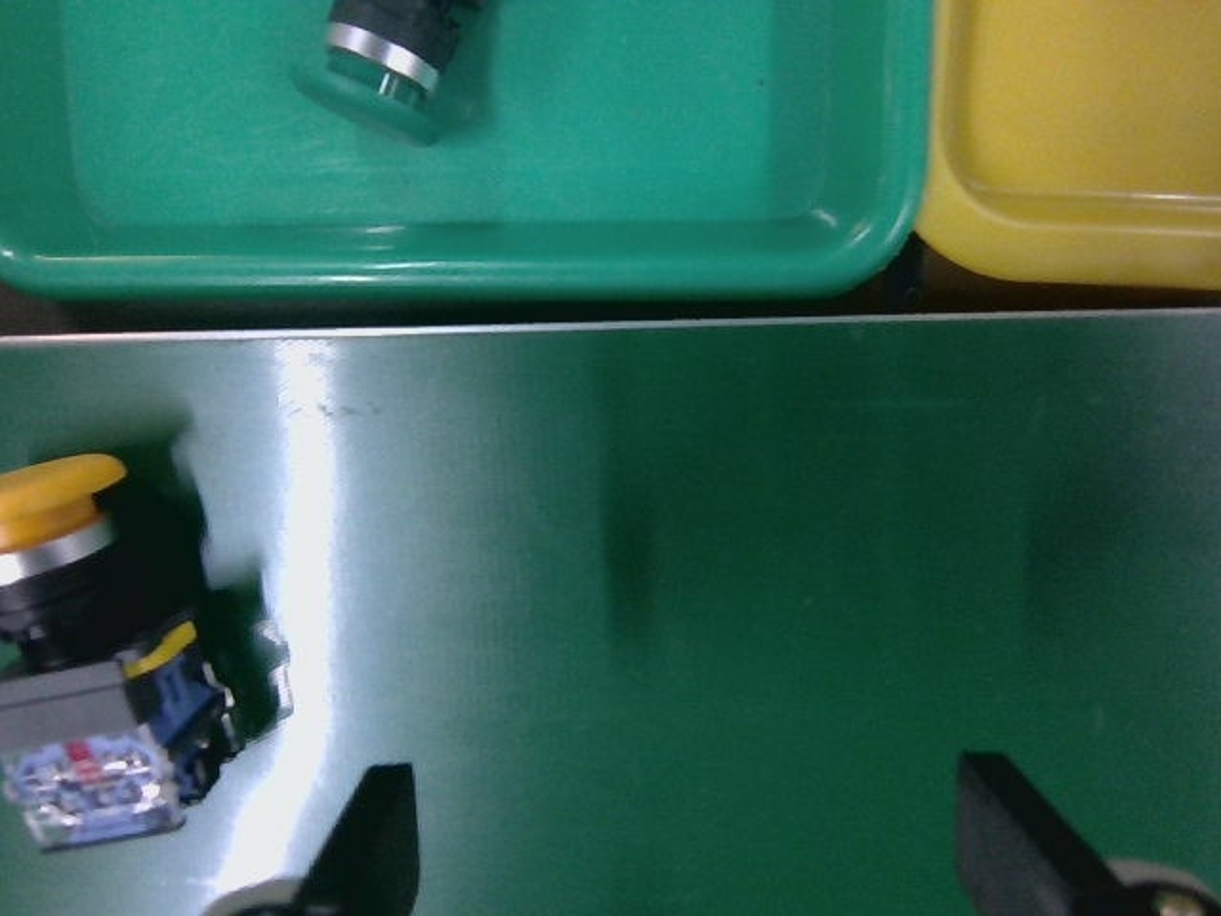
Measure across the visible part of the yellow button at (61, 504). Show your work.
True size: about 1.5 cm
Edges: (51, 463), (68, 531)
Size in the image = sqrt((68 - 51)^2 + (531 - 463)^2) = 70 px
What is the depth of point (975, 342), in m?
0.179
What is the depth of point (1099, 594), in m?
0.185
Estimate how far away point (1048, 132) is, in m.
0.233
